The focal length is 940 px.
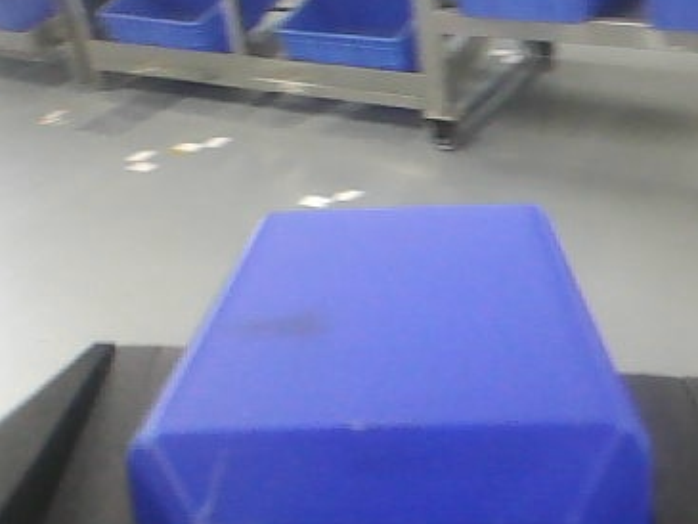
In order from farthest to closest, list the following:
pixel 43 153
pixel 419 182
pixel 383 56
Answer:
pixel 43 153
pixel 383 56
pixel 419 182

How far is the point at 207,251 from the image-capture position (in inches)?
85.90

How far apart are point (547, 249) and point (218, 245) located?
2.12 meters

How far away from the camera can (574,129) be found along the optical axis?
250.8 cm

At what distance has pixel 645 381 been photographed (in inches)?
4.28

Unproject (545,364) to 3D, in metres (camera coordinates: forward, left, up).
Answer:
(0.089, -0.018, -0.010)

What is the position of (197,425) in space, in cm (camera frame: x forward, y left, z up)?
(8.5, 1.3, -1.4)

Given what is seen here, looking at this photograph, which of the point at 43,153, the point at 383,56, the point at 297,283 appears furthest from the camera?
the point at 43,153

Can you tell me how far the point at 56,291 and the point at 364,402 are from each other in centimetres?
213.1

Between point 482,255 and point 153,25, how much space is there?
2.93 meters

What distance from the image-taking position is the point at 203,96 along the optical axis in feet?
9.92

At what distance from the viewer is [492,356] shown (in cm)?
9.1

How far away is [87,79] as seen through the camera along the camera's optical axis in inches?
125.54

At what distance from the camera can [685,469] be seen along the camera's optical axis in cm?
9.5

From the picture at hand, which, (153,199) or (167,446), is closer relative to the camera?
(167,446)

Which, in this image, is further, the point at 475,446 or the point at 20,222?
the point at 20,222

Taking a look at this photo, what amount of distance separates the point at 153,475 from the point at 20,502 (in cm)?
1.4

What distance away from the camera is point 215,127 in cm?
280.9

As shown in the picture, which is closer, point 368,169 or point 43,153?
point 368,169

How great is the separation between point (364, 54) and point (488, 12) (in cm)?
44.3

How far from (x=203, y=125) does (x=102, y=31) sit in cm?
56.4

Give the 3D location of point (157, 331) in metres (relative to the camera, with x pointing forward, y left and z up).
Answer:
(1.940, 0.388, -0.141)

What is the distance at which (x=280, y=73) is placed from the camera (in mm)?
2716
